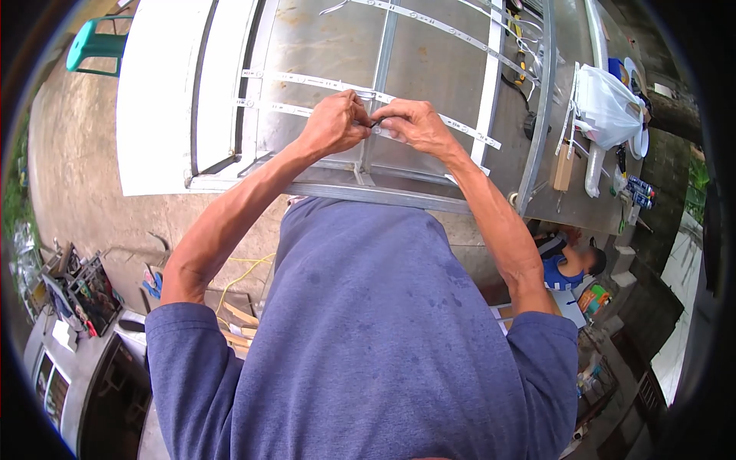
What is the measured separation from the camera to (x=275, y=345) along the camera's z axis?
0.172 m

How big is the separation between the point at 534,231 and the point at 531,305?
165.4 centimetres

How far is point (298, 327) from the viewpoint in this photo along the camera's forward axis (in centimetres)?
19.7

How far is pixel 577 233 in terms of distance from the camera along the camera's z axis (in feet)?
4.080

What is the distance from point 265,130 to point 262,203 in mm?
267

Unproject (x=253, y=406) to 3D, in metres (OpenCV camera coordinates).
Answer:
(-0.081, 0.126, 0.127)

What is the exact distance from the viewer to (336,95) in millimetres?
303

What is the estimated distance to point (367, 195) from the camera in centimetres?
33.9

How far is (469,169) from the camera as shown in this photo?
314 millimetres

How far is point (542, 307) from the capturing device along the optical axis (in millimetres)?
232

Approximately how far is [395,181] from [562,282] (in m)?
1.528

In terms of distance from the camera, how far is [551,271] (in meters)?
1.249

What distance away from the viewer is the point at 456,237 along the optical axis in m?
1.550

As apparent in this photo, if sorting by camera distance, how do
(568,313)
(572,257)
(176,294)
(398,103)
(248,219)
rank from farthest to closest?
(568,313) → (572,257) → (398,103) → (248,219) → (176,294)

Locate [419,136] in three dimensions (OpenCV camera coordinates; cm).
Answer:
(8.4, -14.8, 31.8)

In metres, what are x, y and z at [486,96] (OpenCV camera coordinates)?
(0.248, -0.281, 0.360)

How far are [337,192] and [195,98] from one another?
26.9 cm

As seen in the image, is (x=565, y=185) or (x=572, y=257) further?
(x=572, y=257)

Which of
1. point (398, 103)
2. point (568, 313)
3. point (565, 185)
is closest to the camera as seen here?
point (398, 103)

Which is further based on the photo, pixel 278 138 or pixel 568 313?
pixel 568 313

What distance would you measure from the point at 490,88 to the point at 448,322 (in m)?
0.443

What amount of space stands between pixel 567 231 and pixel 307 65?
1.832 metres

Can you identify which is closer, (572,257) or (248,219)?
(248,219)
